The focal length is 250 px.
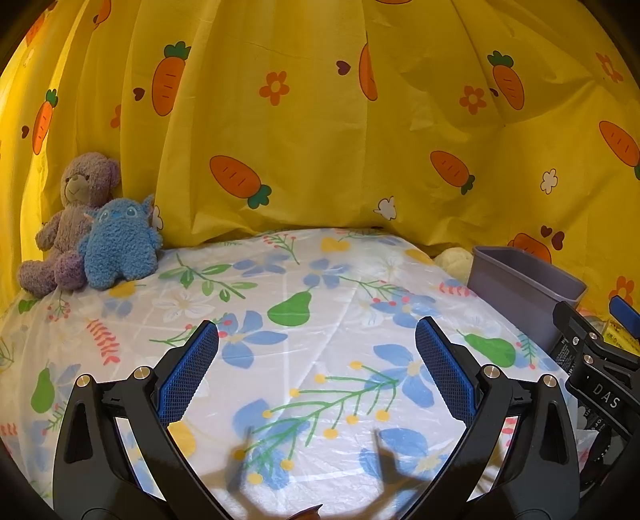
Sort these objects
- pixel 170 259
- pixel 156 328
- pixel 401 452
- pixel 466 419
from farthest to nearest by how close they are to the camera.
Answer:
pixel 170 259
pixel 156 328
pixel 401 452
pixel 466 419

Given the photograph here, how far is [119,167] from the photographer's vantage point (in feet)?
1.461

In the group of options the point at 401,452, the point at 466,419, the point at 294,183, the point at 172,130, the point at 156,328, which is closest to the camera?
the point at 466,419

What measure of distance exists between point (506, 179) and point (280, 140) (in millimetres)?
631

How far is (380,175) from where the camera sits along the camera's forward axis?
0.483 meters

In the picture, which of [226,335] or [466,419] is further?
[226,335]

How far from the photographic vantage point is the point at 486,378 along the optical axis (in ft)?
0.194

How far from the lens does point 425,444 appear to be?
0.151 meters

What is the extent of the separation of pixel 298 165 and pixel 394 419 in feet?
1.570

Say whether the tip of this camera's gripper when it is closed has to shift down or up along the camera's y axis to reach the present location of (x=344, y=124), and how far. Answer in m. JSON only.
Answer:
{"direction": "up", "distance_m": 0.287}

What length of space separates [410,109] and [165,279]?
2.218 ft

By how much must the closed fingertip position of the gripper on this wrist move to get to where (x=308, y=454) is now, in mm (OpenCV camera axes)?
(-7, 129, 20)

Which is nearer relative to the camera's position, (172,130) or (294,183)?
(172,130)

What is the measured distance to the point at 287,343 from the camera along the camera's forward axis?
278 mm

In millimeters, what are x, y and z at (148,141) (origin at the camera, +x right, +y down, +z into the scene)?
(-373, -253, 402)

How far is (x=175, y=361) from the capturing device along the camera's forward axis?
74 millimetres

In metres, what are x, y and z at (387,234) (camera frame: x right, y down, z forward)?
(0.175, -0.051, 0.582)

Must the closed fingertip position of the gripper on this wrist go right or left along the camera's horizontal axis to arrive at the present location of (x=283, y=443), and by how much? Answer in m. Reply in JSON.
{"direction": "left", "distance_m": 0.028}

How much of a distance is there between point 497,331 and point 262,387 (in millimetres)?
326

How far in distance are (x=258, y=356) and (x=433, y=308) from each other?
0.261 m

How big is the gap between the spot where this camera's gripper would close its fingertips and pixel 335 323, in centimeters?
19.3

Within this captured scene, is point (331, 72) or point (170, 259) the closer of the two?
point (331, 72)

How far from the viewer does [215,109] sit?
430mm

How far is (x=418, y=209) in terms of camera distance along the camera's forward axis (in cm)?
59.4

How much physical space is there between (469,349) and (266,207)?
19.77 inches

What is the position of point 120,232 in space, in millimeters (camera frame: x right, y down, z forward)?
(-381, -44, 358)

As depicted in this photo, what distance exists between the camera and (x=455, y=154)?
547mm
